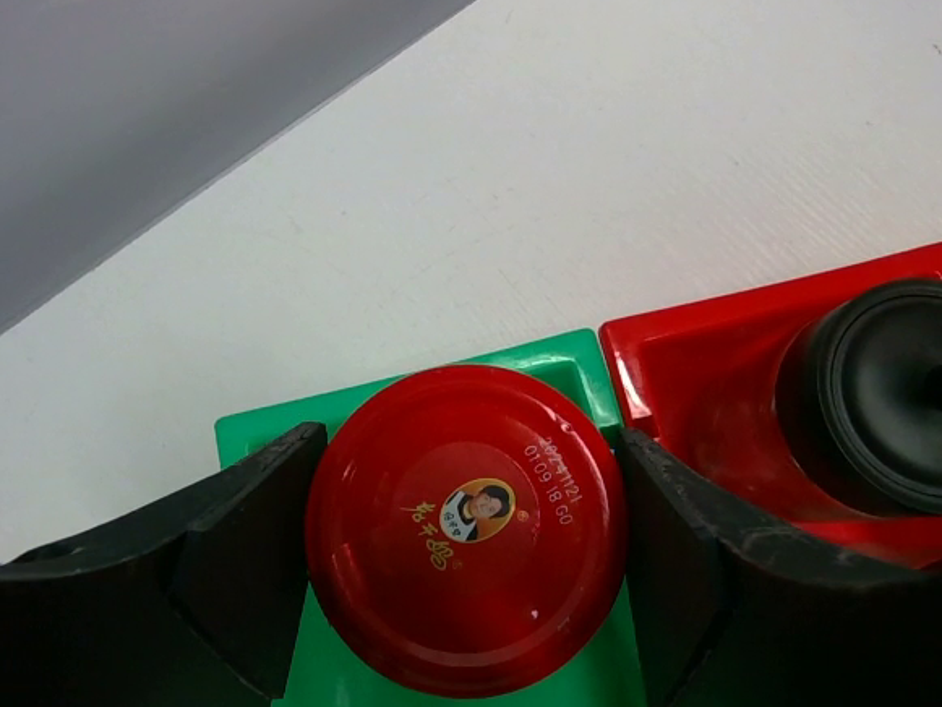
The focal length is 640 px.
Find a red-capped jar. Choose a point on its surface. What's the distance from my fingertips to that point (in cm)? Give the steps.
Where the fingertips would meet: pixel (470, 439), depth ≈ 14.9 cm
Red-capped jar: pixel (467, 531), depth ≈ 10.7 cm
Ahead = object depth - fingertip depth = 10.7 - 14.9 = -4.2 cm
Right of the fingertips ≈ 0.1 cm
Down from the fingertips ≈ 1.1 cm
Straight-line distance = √(ahead² + right² + down²) = √((-4.2)² + 0.1² + 1.1²) = 4.3 cm
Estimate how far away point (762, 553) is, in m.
0.076
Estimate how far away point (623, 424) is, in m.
0.191
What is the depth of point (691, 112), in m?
0.305
